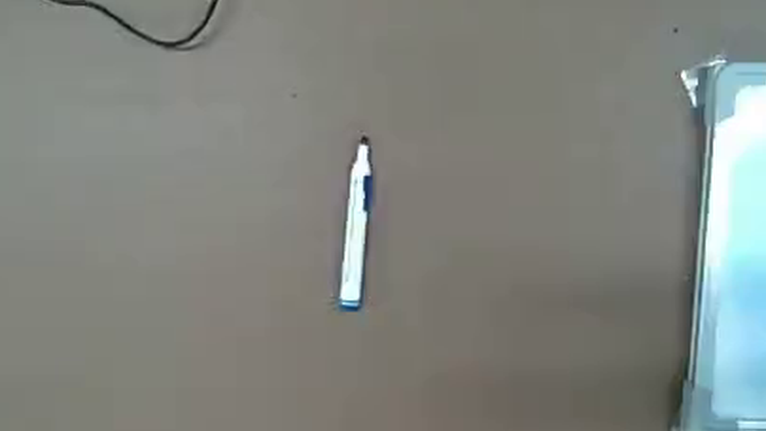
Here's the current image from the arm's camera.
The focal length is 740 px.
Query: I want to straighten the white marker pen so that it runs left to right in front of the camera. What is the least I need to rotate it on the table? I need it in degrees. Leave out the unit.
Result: 85
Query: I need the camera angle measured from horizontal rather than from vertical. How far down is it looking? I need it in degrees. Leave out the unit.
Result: 89
